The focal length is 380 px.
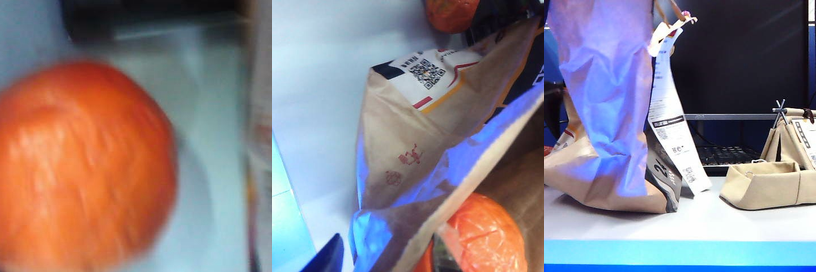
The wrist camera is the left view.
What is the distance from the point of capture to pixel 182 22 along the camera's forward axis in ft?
0.493

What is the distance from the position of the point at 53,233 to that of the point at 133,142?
3.5cm

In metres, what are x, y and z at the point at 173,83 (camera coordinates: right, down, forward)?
(0.018, -0.025, 0.176)

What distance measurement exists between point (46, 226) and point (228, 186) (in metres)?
0.105

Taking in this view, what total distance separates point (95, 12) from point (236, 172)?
0.103 m

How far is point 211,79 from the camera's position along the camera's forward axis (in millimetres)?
179

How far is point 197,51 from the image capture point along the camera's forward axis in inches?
6.92

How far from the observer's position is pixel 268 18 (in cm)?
10.3

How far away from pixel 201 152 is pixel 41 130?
0.308 feet

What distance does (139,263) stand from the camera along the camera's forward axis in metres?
0.185

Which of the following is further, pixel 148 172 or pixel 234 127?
pixel 234 127

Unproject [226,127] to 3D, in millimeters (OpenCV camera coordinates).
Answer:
(44, -4, 184)

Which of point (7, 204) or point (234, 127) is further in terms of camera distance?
point (234, 127)

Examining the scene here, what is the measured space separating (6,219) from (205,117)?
0.340ft

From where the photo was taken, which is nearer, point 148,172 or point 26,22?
point 148,172

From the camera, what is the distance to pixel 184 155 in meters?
0.182

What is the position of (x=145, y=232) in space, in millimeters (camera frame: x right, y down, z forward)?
(3, 31, 122)

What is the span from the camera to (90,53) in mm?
167

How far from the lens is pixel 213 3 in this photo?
5.78 inches

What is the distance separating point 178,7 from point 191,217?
0.100 meters

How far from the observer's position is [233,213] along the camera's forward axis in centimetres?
19.1
